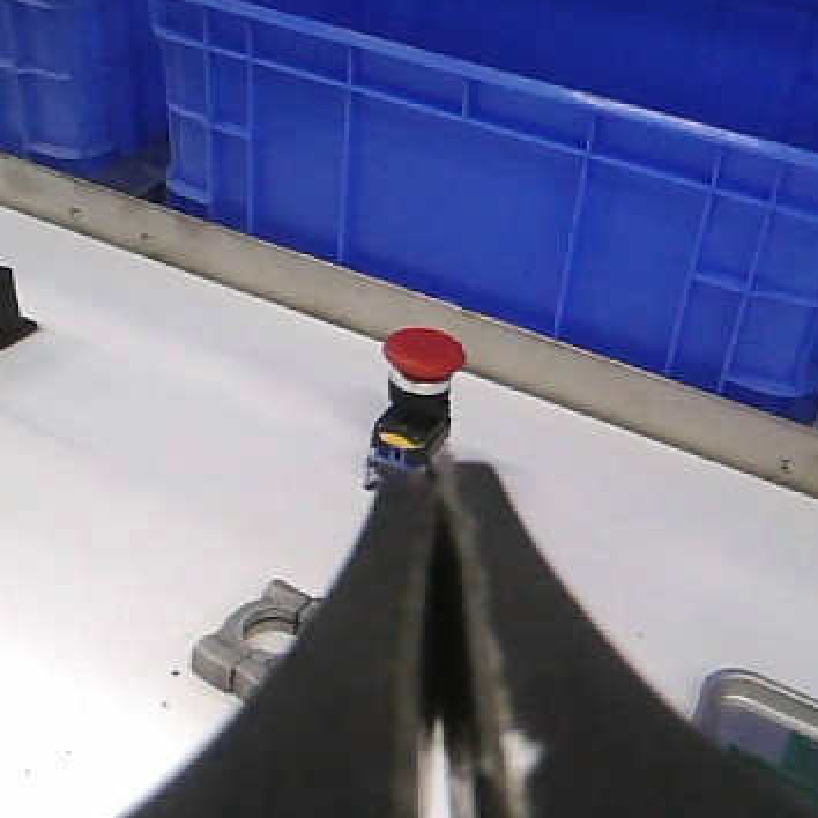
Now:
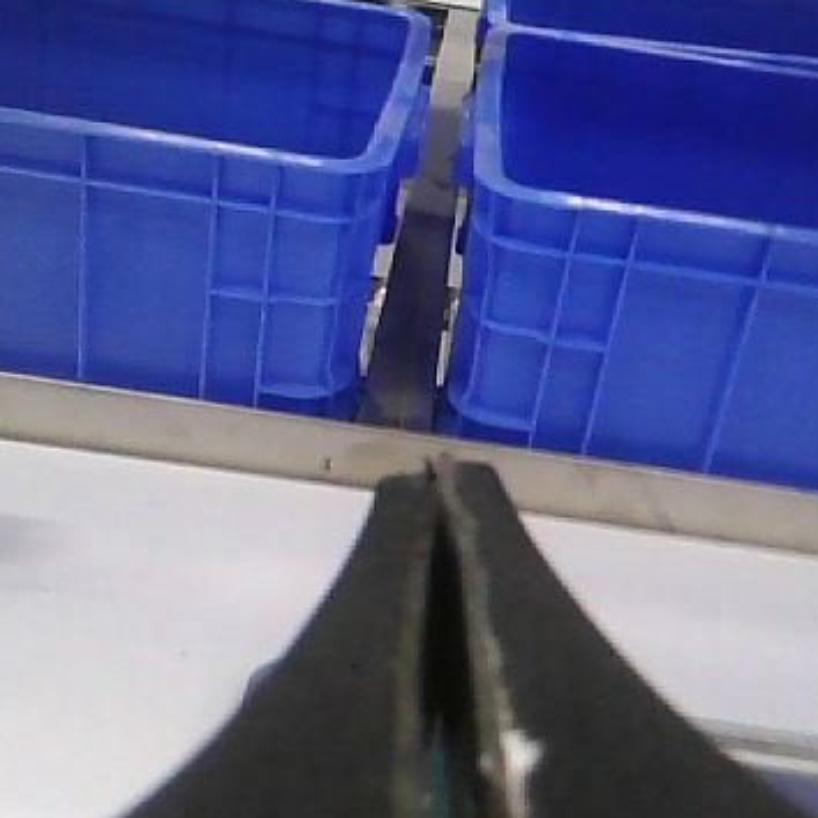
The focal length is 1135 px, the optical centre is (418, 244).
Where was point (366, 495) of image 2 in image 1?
out of view
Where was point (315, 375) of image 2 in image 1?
[786, 373]
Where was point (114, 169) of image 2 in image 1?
[617, 146]
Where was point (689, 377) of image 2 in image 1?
out of view
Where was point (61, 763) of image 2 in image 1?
hidden
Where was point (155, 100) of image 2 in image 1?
[639, 57]
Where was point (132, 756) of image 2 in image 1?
hidden
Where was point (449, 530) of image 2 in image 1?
on the gripper
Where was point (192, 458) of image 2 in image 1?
[649, 428]
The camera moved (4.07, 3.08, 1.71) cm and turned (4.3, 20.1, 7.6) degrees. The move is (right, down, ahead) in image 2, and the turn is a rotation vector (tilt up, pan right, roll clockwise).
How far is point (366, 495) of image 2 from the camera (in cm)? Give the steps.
Same point in image 1: out of view, so can't triangulate
Estimated depth ≈ 59.3 cm
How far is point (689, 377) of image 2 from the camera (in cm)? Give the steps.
Same point in image 1: out of view, so can't triangulate
Estimated depth ≈ 57.5 cm
